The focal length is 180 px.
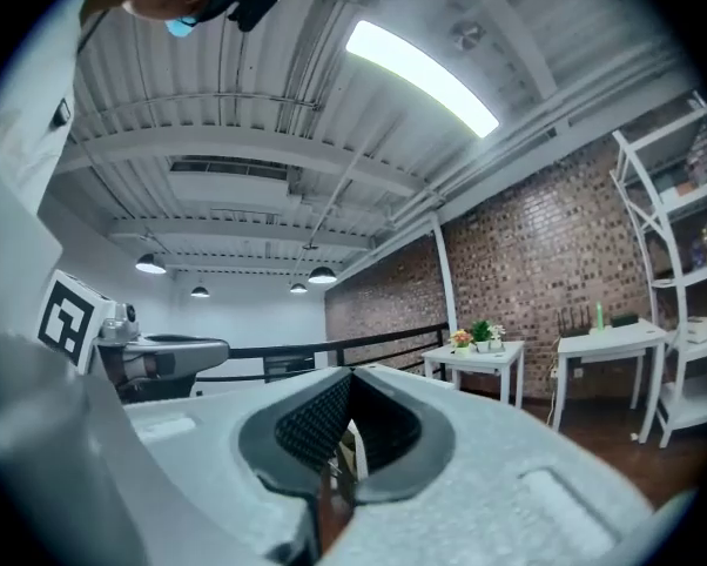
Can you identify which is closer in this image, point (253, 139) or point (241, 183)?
point (253, 139)

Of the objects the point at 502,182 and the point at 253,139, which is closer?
the point at 253,139

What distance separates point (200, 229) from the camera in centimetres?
235.6

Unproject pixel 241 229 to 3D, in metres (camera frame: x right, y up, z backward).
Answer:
(-1.948, 0.920, -2.706)

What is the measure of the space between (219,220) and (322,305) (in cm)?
411.0

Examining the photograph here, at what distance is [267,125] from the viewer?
1.261m

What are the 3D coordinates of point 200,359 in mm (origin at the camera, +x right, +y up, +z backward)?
(-140, -72, -126)

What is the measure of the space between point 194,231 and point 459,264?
13.394 ft

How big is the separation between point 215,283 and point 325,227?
4043 mm

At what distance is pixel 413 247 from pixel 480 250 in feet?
3.785

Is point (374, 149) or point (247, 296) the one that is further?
point (247, 296)

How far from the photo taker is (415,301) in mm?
2826

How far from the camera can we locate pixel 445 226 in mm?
2290

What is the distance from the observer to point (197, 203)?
2.062 metres

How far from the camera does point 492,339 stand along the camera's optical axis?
1231mm

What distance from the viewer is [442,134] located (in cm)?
146.7

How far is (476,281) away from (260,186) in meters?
2.721

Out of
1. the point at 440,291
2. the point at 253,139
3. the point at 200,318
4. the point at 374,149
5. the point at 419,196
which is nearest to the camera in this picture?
the point at 253,139

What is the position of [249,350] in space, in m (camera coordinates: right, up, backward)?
(-0.793, -0.521, -1.203)

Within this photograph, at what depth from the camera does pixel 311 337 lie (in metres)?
5.560

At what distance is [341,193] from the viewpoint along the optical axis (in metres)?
2.404

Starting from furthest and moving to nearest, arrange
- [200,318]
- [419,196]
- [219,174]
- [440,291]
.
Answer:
[200,318] → [440,291] → [419,196] → [219,174]

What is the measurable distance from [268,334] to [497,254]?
5.646 m
